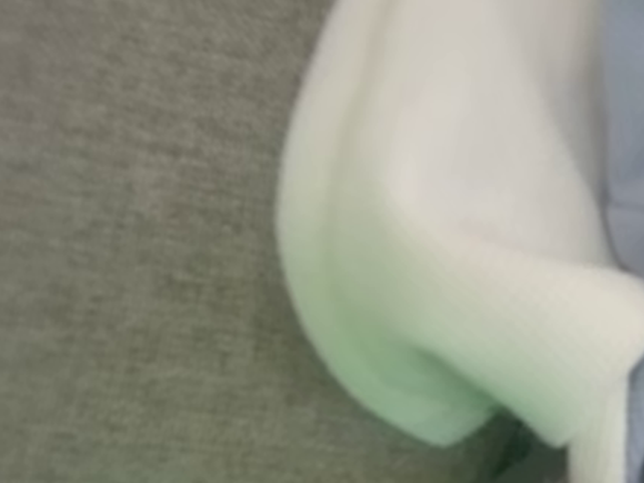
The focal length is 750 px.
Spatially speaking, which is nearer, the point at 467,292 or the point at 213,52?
the point at 467,292

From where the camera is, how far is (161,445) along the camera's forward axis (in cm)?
8.8

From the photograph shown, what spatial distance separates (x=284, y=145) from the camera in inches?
3.76

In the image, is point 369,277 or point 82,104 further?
point 82,104

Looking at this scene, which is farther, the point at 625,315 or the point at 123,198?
the point at 123,198

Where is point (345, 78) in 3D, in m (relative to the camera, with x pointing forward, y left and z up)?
(0.086, -0.003, 0.018)

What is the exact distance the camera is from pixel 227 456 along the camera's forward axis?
8.7 centimetres

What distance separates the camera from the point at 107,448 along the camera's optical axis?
0.290 ft

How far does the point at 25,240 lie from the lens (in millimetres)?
95

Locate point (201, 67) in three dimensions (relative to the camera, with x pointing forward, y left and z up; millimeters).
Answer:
(99, 13, 21)

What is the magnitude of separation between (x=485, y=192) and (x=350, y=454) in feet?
0.110

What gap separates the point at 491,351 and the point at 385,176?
0.068 feet

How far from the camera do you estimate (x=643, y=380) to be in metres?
0.072

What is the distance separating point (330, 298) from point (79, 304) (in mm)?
28

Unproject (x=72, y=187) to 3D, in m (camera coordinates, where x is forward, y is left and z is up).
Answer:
(0.096, 0.026, 0.006)

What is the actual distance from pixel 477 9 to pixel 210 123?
0.112 ft

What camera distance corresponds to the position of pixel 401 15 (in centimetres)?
8.6

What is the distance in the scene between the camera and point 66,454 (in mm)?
89

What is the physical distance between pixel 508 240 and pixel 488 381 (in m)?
0.015

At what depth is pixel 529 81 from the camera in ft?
0.279

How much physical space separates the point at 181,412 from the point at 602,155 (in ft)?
0.184
